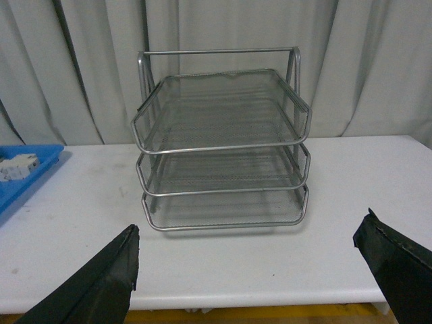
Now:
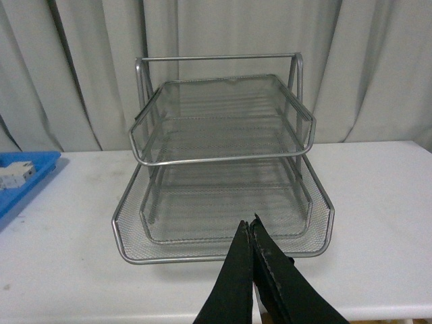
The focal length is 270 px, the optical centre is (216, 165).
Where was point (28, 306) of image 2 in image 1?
[36, 288]
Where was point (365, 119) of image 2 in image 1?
[362, 114]
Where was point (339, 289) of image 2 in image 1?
[333, 273]
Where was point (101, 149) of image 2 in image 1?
[103, 143]
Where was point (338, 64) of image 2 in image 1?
[335, 59]
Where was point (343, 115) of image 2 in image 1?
[341, 109]
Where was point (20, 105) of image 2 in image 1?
[24, 99]
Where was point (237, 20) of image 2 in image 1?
[237, 15]
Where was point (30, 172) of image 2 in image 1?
[34, 164]
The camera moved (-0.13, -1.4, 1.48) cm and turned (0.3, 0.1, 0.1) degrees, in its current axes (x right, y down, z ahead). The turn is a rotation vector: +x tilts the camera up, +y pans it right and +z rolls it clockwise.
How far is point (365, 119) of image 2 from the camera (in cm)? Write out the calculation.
Match in image 1: (362, 114)
Lens distortion: small
With the camera's turn undone = (362, 114) rotated by (-0.3, -0.1, -0.1) degrees = (361, 115)
Disparity in x = 361 - 365 = -4 px, too small to triangulate
Depth by eye ≈ 68.3 cm
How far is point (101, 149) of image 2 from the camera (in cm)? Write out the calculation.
Match in image 1: (103, 143)
Lens distortion: small
With the camera's turn undone = (103, 143) rotated by (-0.3, -0.1, -0.1) degrees = (102, 145)
Disparity in y = 145 - 149 = -4 px, too small to triangulate
Depth by eye ≈ 74.0 cm
